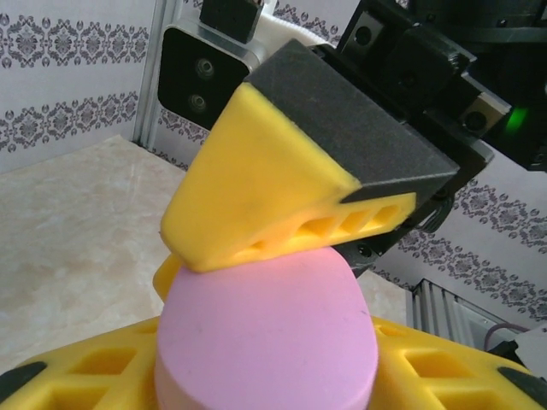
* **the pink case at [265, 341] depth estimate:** 6.2 centimeters
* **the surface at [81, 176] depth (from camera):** 59.8 centimeters
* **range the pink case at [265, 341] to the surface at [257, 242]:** 2.0 centimeters
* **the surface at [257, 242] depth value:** 7.3 centimeters
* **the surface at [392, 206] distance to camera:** 8.8 centimeters
